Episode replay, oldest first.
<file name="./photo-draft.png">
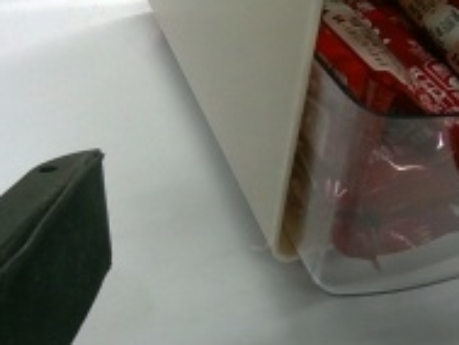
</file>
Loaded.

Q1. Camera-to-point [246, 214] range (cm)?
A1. Its depth is about 16.9 cm.

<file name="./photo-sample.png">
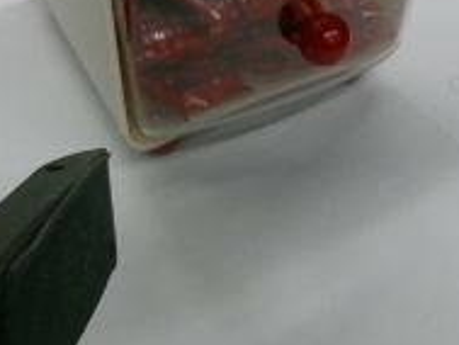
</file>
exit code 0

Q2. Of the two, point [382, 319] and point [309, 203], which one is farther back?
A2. point [309, 203]

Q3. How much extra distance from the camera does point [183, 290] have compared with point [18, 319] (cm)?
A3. Approximately 10.1 cm.

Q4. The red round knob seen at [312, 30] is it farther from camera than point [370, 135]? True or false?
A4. false

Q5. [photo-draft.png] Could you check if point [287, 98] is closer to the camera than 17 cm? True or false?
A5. true

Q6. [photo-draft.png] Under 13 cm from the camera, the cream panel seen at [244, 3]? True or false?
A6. true

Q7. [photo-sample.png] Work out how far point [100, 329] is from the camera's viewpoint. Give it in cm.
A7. Close to 16.3 cm.

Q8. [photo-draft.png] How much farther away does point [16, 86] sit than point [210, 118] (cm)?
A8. 4.6 cm more distance.

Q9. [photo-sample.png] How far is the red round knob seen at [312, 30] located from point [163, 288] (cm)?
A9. Just about 9.5 cm.

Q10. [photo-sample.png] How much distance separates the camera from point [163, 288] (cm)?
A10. Roughly 17.1 cm from the viewpoint.

